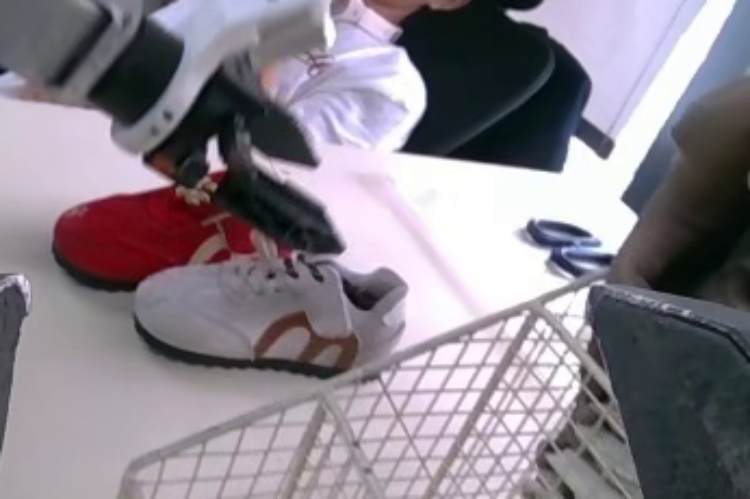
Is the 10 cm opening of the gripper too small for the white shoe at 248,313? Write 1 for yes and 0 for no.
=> 0
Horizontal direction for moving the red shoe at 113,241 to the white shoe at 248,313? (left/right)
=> Right.
